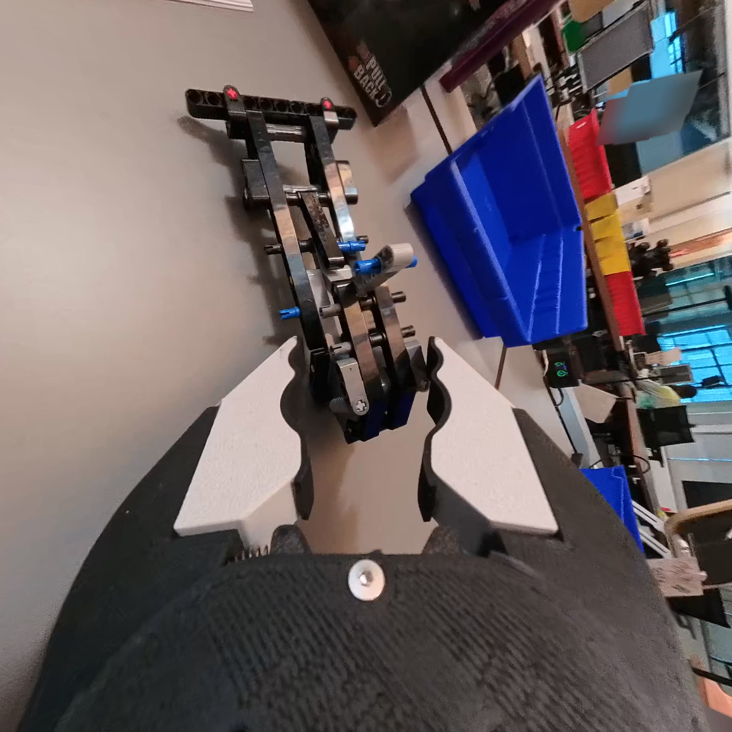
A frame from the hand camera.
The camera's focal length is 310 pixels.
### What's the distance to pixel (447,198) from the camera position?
10.7 inches

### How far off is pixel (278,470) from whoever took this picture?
2.8 inches

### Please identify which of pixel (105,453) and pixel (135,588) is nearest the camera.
Pixel (135,588)

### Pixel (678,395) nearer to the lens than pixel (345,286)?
No

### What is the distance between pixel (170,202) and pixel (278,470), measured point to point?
5.3 inches

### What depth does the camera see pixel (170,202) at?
5.4 inches

